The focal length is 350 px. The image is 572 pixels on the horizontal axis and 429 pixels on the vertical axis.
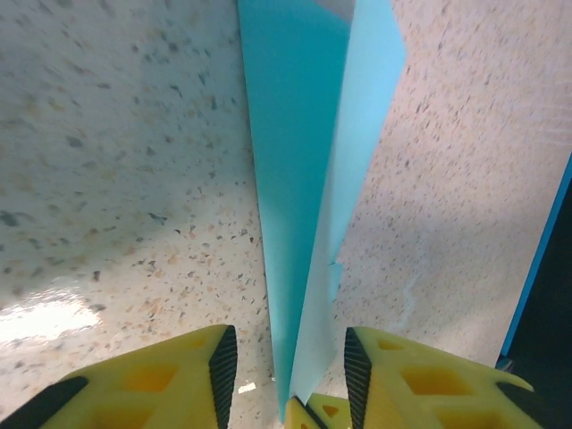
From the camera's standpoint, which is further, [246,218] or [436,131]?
[436,131]

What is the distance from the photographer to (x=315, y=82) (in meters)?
0.143

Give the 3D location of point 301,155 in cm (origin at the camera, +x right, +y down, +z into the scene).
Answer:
(0.7, -2.5, 14.9)

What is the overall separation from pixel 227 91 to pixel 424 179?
0.154 metres

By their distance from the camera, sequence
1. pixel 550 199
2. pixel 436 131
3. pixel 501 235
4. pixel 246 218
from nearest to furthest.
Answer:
pixel 246 218 < pixel 436 131 < pixel 501 235 < pixel 550 199

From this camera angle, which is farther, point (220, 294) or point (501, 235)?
point (501, 235)

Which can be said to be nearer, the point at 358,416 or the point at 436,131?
the point at 358,416

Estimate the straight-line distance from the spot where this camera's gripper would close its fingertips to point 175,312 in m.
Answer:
0.060

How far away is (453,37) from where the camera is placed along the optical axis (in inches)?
8.00

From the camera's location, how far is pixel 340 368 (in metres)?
0.225

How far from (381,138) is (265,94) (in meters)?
0.081

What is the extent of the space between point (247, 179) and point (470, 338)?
14.99 inches

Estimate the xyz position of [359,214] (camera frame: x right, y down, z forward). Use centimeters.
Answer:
(4.1, 0.0, 19.2)

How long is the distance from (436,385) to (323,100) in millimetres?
115

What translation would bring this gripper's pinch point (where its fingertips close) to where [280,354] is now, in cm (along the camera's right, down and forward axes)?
(-0.4, 3.6, 8.1)

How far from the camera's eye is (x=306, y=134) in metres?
0.148

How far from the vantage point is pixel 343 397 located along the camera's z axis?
240 millimetres

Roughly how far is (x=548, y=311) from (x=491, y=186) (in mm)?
366

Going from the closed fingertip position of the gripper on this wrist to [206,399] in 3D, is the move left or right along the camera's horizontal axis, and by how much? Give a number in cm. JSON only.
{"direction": "left", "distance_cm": 1.6}

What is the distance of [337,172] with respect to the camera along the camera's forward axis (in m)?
0.167

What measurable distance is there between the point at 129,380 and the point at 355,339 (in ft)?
0.161

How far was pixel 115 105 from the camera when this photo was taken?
101 millimetres

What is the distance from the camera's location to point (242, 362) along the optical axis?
6.51 inches

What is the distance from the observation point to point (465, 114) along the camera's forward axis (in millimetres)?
239

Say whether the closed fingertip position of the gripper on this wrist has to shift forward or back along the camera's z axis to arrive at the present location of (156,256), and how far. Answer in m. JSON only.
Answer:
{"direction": "forward", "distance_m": 0.029}

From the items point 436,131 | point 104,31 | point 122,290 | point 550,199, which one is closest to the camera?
point 104,31

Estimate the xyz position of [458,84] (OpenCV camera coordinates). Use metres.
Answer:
(0.111, -0.083, 0.222)
